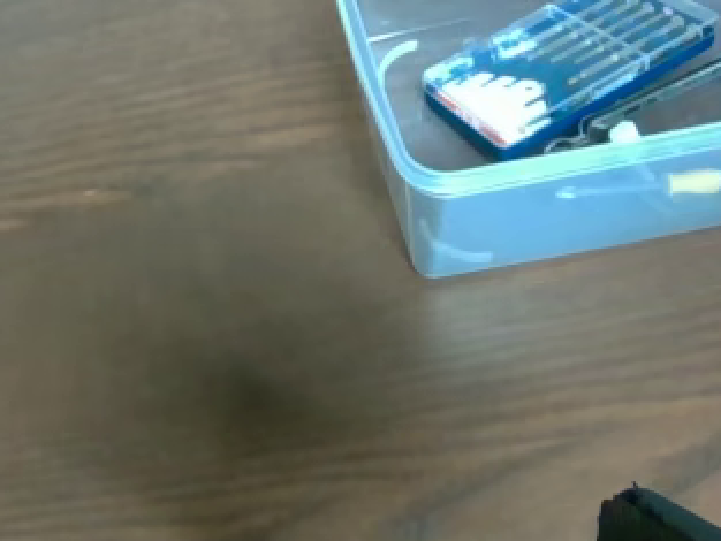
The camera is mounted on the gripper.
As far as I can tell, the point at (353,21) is 13 inches from the camera.
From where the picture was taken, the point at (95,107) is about 17 inches away.
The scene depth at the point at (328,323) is 14 inches.
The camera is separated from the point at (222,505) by 13 inches.
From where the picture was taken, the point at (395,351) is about 14 inches away.
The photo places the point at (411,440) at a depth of 13 inches.
